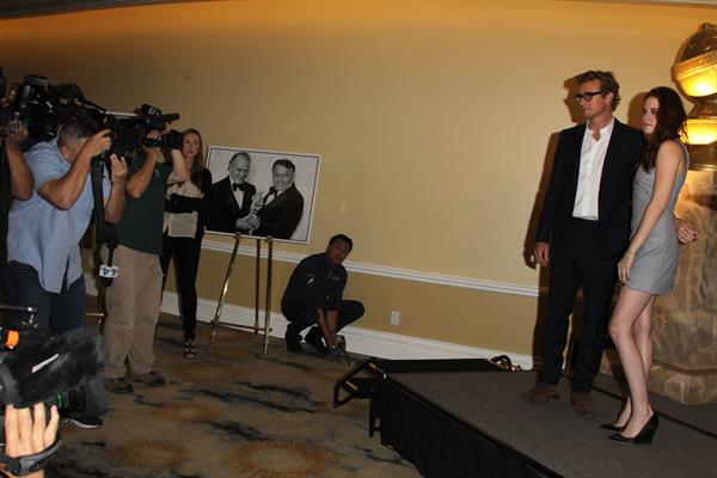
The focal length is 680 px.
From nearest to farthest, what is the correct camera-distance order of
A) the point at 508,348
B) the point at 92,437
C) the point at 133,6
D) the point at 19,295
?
the point at 19,295 → the point at 92,437 → the point at 508,348 → the point at 133,6

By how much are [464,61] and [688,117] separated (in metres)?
1.74

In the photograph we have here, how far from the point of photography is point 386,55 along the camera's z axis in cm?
537

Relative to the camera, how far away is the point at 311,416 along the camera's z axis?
3.61 metres

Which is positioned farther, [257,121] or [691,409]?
[257,121]

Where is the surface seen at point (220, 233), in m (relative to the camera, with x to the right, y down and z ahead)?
(-1.11, -0.04, 5.47)

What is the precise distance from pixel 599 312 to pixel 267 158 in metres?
3.29

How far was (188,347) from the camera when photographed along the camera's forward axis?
459 centimetres

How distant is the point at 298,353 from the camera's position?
5.12m

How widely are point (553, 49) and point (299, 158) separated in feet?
6.90

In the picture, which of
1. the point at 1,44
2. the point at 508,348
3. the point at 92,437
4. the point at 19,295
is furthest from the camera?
the point at 1,44

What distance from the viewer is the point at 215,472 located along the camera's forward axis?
276 centimetres

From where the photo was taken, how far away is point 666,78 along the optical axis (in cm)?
467

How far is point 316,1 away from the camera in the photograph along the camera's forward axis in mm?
5602

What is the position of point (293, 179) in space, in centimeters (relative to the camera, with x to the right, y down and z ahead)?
(-53, -48, 548)

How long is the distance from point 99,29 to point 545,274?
5038 millimetres

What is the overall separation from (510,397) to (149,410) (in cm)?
180

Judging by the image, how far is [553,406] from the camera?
3178 millimetres

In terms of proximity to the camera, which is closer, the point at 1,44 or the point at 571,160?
the point at 571,160

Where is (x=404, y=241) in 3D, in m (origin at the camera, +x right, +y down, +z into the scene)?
(0.36, 0.02, 5.31)

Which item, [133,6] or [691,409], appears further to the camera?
[133,6]

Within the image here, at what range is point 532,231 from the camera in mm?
4965

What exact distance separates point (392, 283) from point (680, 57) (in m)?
2.53
